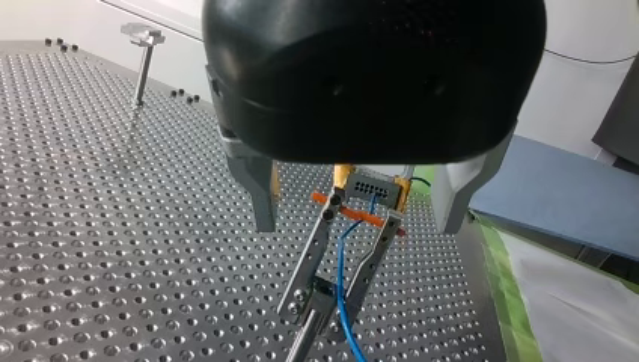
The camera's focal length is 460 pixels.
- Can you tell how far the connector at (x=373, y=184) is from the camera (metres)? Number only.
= 0.377
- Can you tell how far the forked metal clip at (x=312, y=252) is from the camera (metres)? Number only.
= 0.186
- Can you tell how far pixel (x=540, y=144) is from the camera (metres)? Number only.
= 1.240
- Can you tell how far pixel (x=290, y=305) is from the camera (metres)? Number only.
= 0.195
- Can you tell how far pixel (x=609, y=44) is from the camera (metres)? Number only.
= 1.302
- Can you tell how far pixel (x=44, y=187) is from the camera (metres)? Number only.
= 0.407
